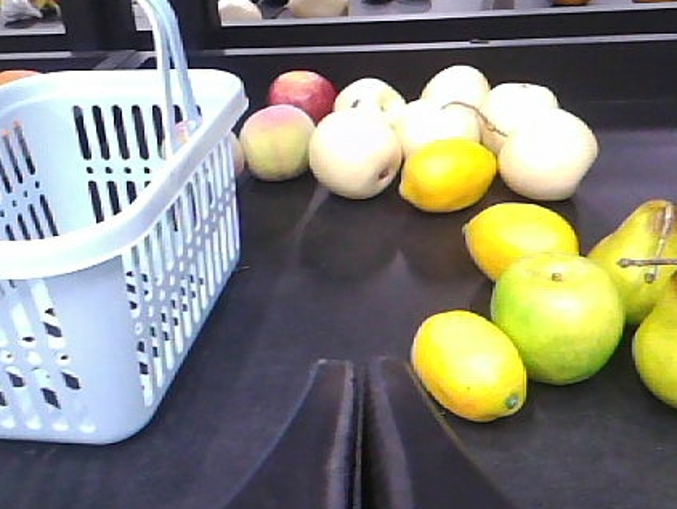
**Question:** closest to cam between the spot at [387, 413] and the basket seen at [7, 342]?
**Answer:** It's the spot at [387, 413].

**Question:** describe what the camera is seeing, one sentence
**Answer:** A gripper points at a dark surface with lemons, pears, a green apple and other pale and reddish fruit on it, next to a light blue plastic basket.

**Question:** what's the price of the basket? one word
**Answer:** Unknown

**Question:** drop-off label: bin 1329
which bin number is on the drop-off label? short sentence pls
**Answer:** The label says bin 1329.

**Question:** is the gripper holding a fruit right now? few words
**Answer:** No, it's empty.

